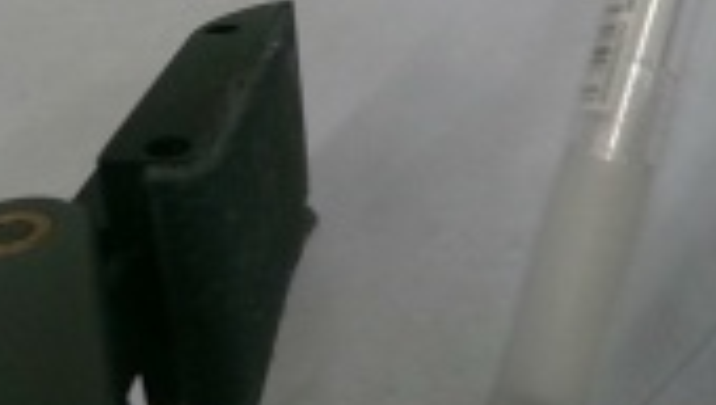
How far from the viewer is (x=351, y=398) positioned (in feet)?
0.39

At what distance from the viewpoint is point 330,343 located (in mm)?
121

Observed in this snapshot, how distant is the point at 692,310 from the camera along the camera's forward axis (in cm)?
11.5

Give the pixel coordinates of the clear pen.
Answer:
[604,208]

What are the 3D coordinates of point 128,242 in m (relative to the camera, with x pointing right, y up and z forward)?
(-0.019, -0.003, 0.081)

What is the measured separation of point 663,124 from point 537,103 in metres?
0.02

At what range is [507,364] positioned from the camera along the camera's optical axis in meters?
0.12

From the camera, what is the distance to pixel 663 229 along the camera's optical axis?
4.59 inches

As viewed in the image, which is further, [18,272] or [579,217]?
[579,217]

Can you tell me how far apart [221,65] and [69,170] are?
0.147 ft

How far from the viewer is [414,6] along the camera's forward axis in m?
0.12

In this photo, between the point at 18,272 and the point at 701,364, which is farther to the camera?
the point at 701,364

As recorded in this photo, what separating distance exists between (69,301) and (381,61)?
65 mm

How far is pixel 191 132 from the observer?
8.2 cm

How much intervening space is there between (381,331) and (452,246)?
0.047 feet

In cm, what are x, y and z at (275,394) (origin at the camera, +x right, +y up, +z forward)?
(-1.0, -2.5, 12.2)

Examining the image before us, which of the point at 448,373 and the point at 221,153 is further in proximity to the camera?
the point at 448,373

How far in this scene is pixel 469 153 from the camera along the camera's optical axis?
0.399ft
